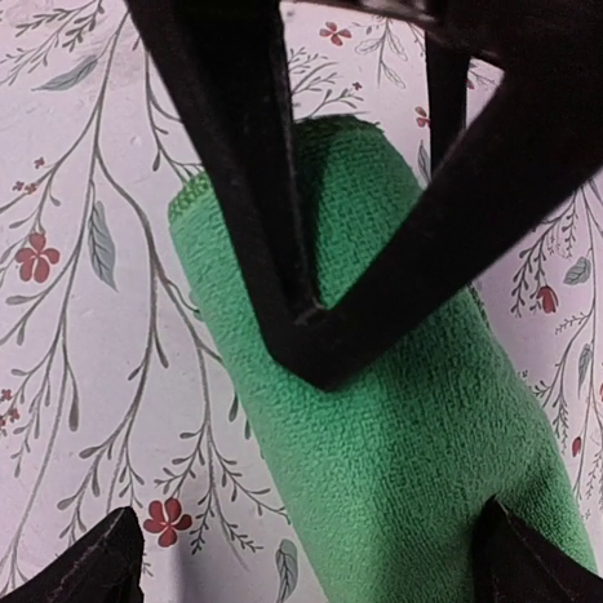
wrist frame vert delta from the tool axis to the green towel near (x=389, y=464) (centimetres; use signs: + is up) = +2.6
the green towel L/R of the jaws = right
